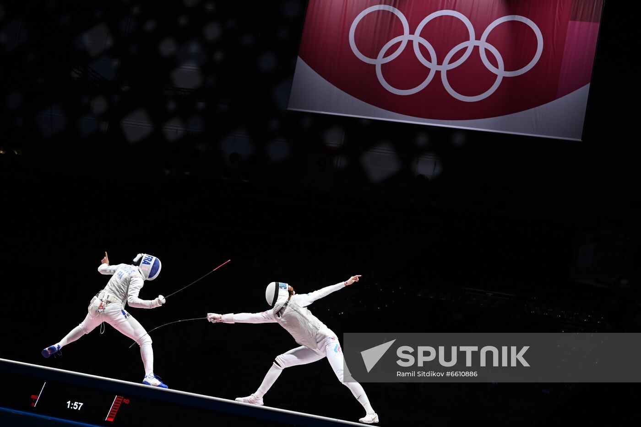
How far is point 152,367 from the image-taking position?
12.4 meters

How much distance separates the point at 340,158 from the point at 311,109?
56.8 inches

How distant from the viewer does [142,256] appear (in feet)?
43.1

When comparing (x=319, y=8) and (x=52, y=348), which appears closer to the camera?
(x=52, y=348)

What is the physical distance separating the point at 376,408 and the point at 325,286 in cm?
240

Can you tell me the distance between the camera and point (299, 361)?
11930 mm

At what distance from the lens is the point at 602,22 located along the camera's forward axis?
658 inches

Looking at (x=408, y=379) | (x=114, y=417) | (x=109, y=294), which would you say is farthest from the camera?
(x=408, y=379)

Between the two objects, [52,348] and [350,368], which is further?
[350,368]

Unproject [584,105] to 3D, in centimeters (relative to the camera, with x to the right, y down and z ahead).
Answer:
(360, -147, 1509)

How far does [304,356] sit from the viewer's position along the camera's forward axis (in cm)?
1191

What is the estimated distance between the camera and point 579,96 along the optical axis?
15.1m

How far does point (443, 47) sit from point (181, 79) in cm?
452

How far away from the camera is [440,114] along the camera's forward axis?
619 inches

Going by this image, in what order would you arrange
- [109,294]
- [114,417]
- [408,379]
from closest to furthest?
[114,417], [109,294], [408,379]

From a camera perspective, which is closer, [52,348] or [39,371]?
[39,371]

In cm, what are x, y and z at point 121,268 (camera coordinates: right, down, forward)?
(-233, 64, 1302)

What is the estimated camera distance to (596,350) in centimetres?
1515

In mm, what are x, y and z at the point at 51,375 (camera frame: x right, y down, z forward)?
(-2452, 1482, 10125)

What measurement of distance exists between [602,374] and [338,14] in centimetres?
638

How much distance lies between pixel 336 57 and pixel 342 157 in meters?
1.82

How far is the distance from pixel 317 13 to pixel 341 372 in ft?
22.2

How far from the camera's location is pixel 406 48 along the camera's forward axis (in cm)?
1606
